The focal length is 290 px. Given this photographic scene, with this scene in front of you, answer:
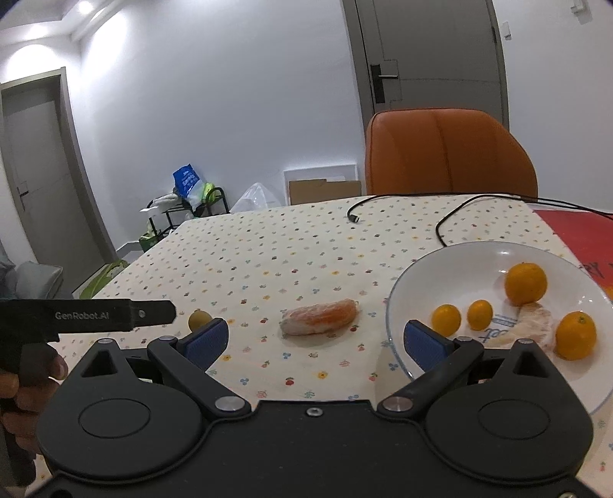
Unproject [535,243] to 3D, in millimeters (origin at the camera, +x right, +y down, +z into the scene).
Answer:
(302, -15, 305)

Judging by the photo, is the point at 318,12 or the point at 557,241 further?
the point at 318,12

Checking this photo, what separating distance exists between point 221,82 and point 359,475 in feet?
6.51

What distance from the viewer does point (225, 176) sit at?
187.7 cm

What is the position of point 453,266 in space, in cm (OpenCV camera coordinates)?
(13.4, 1.2, 25.5)

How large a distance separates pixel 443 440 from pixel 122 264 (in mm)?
2826

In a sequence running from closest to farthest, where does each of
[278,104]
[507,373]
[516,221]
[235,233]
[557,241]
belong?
[507,373]
[557,241]
[516,221]
[235,233]
[278,104]

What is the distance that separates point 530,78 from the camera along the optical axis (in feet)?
2.90

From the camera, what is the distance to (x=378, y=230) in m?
0.40

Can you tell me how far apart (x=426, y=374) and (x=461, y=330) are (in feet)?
0.57

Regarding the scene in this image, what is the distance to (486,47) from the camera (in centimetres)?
108.7

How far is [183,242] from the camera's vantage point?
0.50 m

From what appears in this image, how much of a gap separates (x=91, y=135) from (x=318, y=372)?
2.96 meters

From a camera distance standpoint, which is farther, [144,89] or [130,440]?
[144,89]

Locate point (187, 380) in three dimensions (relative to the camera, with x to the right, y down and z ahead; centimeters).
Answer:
(-3.3, 3.3, 6.3)

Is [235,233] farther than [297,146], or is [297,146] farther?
[297,146]

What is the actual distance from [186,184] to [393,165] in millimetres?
1621

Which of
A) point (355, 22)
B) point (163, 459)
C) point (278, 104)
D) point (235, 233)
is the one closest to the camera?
point (163, 459)

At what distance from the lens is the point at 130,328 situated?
0.16 metres

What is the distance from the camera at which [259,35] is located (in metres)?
1.35

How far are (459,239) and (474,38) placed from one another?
1.58 meters

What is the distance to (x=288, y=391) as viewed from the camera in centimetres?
19.9

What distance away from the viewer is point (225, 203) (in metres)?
1.96
